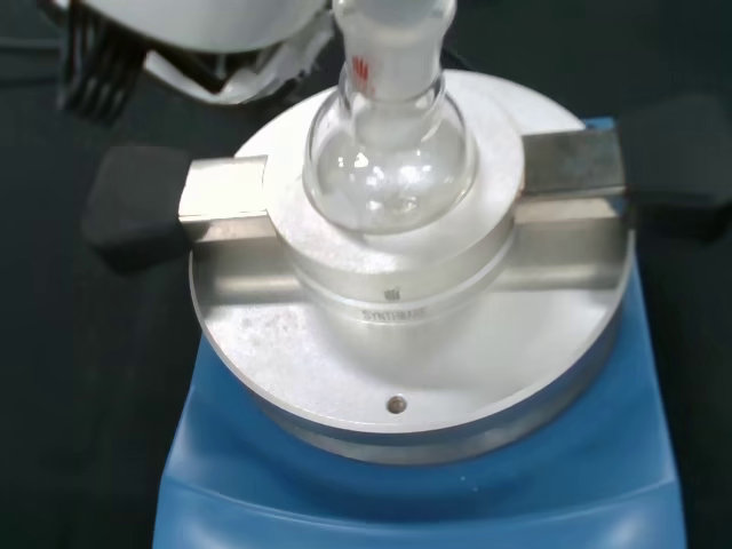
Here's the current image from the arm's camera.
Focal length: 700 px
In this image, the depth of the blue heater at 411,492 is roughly 23.4 centimeters.
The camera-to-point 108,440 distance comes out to 30.0 centimeters.
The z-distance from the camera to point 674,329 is 29.4 centimeters.
